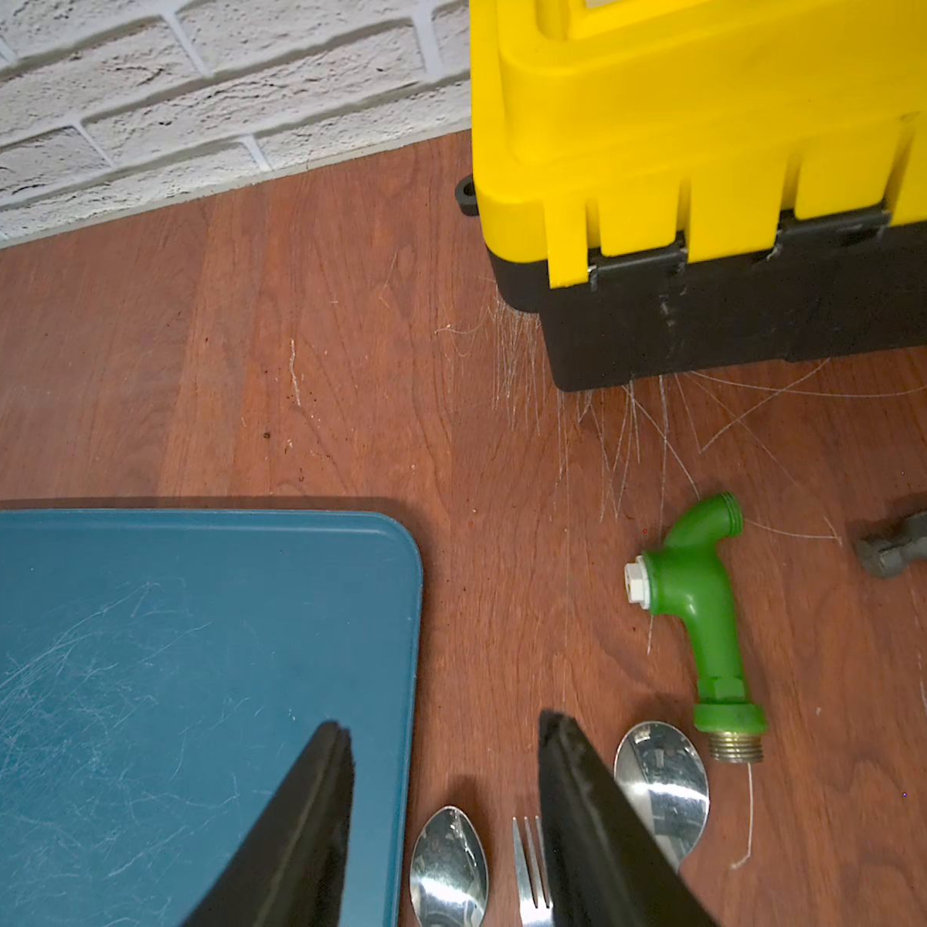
Q1. Of the right or left border of the picture, which does the green hose fitting at pixel column 697, row 610 sit away from?
A. left
B. right
A1. A.

Q2. As a shutter curtain closes across the frame starting from the left, which is hidden last, the green hose fitting at pixel column 697, row 610 or the fork at pixel column 527, row 866?
A. the fork
B. the green hose fitting
A2. B.

